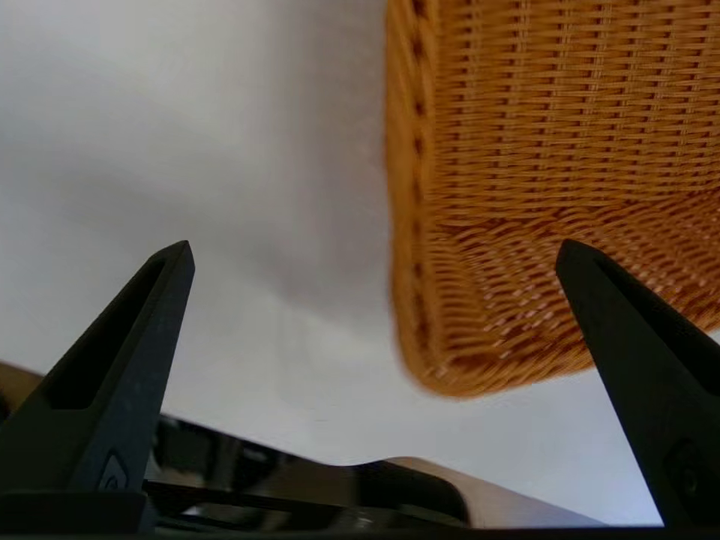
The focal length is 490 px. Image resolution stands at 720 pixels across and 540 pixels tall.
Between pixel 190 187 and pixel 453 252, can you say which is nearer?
pixel 190 187

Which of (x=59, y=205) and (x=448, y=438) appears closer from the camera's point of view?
(x=59, y=205)

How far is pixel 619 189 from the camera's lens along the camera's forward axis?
0.275 meters

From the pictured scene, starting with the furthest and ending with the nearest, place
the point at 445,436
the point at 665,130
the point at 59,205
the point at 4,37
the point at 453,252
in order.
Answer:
the point at 445,436, the point at 665,130, the point at 453,252, the point at 59,205, the point at 4,37

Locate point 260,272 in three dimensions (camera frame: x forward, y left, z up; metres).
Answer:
(0.231, 0.048, -0.001)

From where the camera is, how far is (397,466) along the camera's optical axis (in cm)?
31.6

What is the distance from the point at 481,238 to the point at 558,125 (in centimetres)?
6.9

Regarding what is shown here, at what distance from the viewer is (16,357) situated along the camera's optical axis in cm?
20.6

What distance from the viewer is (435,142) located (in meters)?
0.233

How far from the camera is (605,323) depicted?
0.104 m

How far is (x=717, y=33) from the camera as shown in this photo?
254 millimetres

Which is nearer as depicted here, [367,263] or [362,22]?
[362,22]

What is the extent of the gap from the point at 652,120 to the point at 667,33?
4.2 centimetres

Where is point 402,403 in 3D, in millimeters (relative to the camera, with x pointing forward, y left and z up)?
(295, -25, -81)

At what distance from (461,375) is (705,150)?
0.685 ft

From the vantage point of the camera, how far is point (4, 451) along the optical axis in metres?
0.064

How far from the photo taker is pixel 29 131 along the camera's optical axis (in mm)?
178

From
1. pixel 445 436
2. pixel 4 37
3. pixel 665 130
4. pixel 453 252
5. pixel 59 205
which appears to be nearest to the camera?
pixel 4 37

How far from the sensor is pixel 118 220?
20.0 centimetres

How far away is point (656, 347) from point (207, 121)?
177 millimetres

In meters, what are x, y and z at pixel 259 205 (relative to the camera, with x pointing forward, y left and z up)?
(0.218, 0.046, 0.029)

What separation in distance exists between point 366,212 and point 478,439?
7.50 inches

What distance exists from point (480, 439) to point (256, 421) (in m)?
0.161
